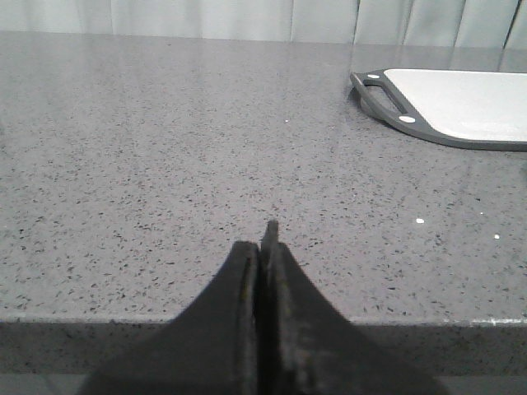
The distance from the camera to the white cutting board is 43.7 centimeters.
